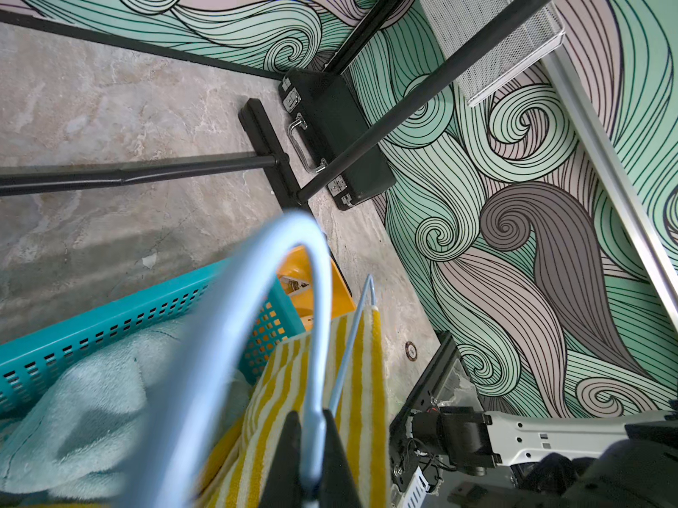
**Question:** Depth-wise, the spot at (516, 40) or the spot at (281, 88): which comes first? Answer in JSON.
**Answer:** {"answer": "spot at (516, 40)"}

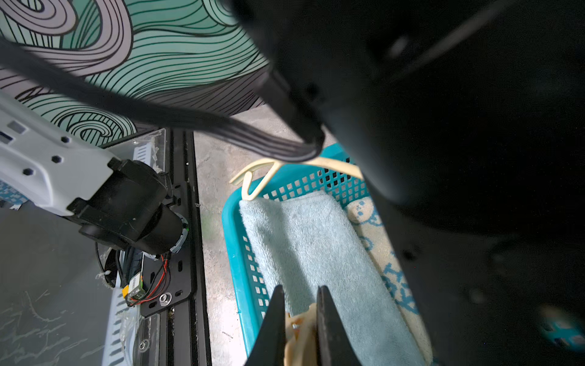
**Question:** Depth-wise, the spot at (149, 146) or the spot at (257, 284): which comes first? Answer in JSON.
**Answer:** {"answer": "spot at (257, 284)"}

